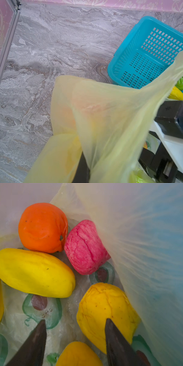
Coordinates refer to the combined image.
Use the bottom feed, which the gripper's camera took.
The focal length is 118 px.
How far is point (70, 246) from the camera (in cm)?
15.7
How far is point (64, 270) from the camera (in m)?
0.159
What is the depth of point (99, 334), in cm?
11.8
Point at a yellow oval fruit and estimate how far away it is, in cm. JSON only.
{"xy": [104, 308], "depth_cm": 11.9}
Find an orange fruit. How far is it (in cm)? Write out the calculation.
Position in the image: (41, 227)
Edge pixels: (39, 251), (47, 203)
Size in pixels = sqrt((47 - 39)**2 + (251 - 203)**2) = 49 px
Real size ~ 6.7 cm
Distance = focal length * real size / size in pixels = 118 * 6.7 / 49 = 16.1 cm
